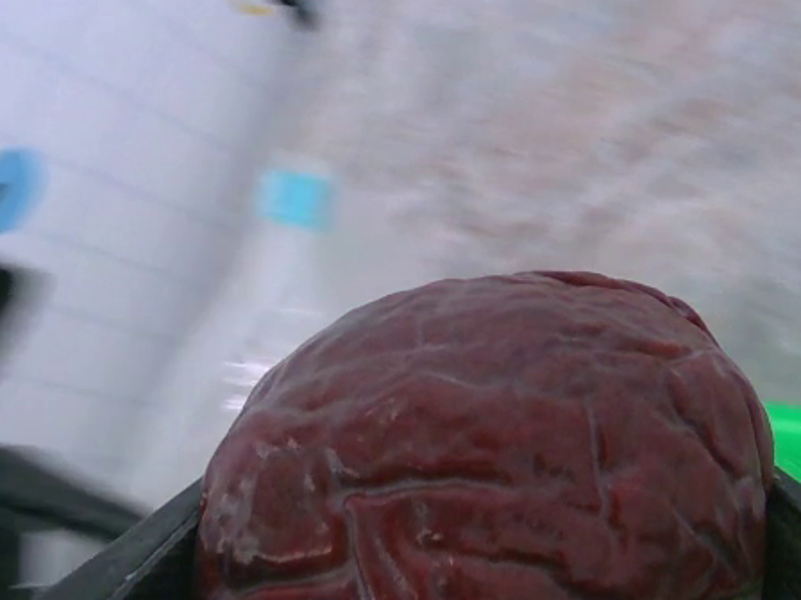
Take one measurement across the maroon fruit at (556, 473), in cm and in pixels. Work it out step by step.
Real span ≈ 6.6 cm
Edges: (206, 473), (771, 473)
Apparent span = 771 - 206 = 565 px
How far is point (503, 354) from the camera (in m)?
0.079
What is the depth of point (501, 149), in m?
0.548
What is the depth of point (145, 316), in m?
0.742
